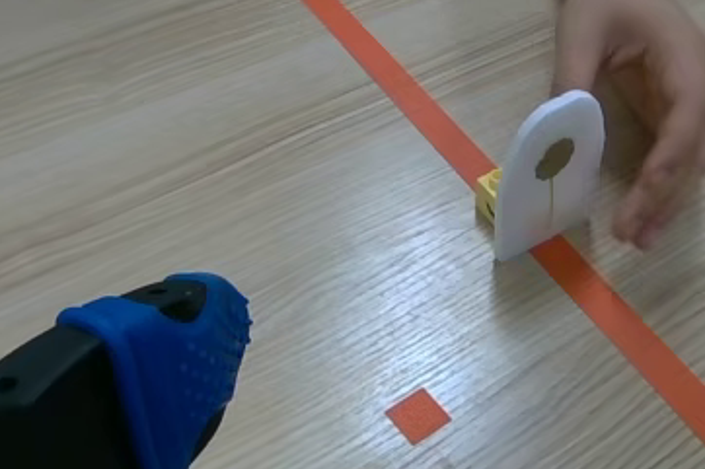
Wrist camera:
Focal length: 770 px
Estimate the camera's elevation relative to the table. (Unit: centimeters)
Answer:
It's 29.3 cm up.
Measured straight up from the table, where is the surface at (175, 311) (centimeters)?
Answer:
It's 20.9 cm up.
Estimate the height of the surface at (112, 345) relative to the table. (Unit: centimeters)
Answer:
It's 21.6 cm up.
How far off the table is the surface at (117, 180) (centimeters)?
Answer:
Its height is 0.0 cm.
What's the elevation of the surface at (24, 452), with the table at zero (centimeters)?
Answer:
Its height is 22.0 cm.
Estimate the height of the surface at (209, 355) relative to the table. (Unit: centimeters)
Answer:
Its height is 20.1 cm.
